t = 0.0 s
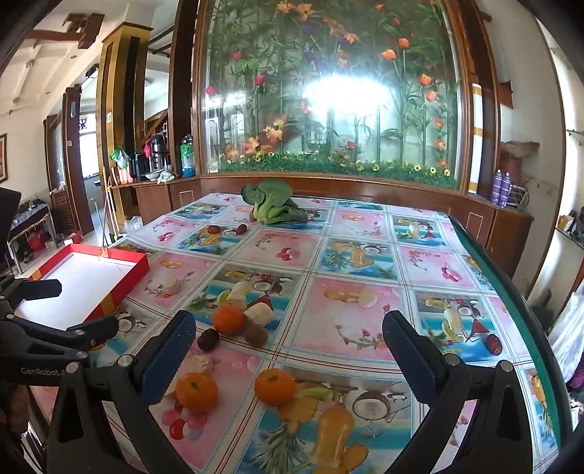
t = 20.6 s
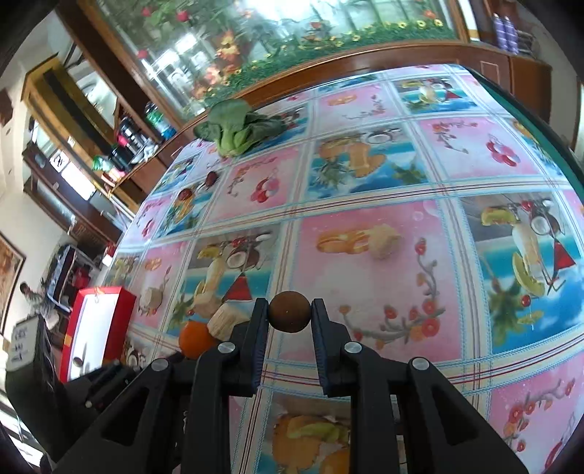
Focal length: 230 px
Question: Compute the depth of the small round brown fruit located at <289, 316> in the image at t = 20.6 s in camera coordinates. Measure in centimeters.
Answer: about 11.3 cm

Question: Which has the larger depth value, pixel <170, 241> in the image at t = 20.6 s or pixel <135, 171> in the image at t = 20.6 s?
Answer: pixel <135, 171> in the image at t = 20.6 s

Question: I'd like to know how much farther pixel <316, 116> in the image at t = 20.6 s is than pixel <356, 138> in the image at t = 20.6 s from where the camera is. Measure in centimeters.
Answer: about 8.4 cm

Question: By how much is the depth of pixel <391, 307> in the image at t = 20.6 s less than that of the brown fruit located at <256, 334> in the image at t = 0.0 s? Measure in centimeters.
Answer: 6.9 cm

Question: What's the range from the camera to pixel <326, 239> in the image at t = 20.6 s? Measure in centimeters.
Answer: about 18.7 cm

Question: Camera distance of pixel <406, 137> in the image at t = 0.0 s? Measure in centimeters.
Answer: about 113.5 cm

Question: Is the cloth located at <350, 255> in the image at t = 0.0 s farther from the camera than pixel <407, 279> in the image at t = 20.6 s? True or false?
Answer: true

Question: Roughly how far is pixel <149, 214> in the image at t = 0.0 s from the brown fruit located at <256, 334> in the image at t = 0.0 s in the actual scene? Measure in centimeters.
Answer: about 177.4 cm

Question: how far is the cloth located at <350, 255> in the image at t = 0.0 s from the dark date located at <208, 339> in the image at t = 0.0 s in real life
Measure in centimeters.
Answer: about 27.1 cm

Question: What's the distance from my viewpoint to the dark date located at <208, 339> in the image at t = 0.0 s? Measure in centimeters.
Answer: about 20.0 cm

